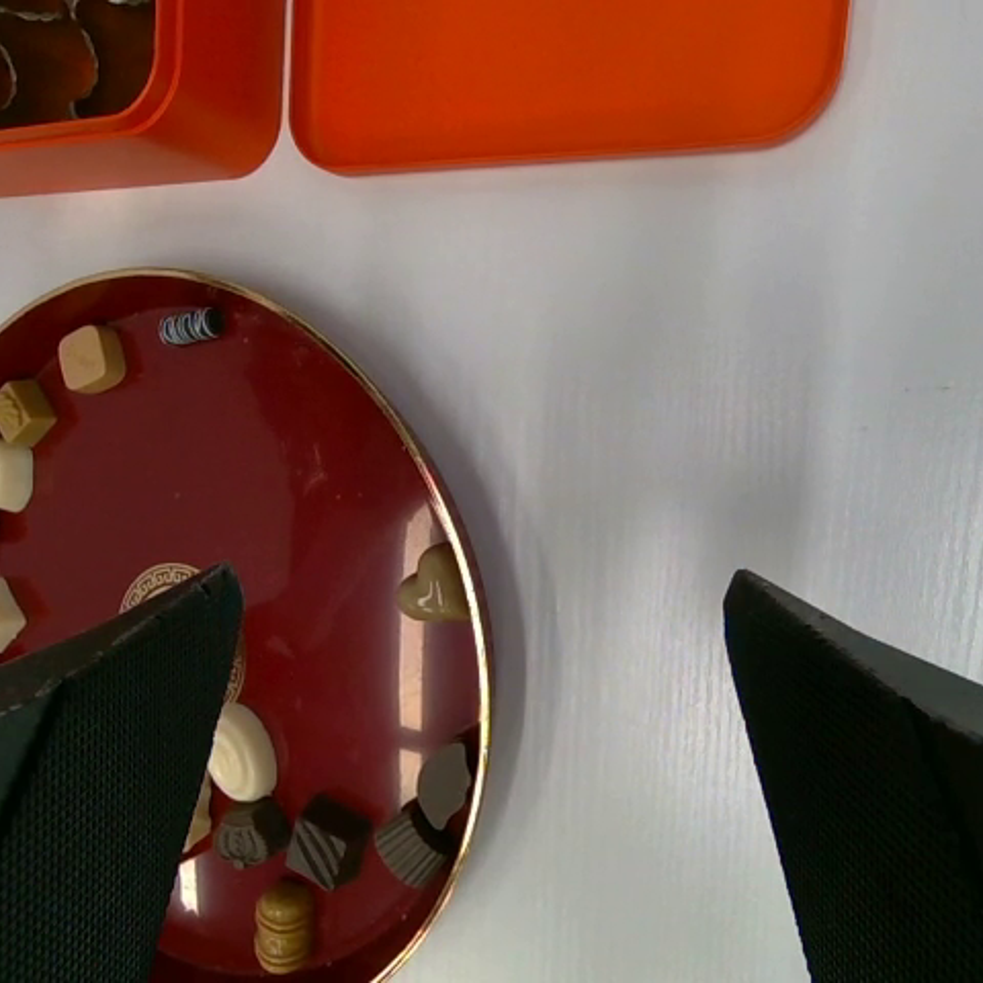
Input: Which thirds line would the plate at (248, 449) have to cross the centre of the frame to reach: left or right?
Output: Right.
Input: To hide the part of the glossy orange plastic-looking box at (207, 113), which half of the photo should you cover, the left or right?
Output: Left.
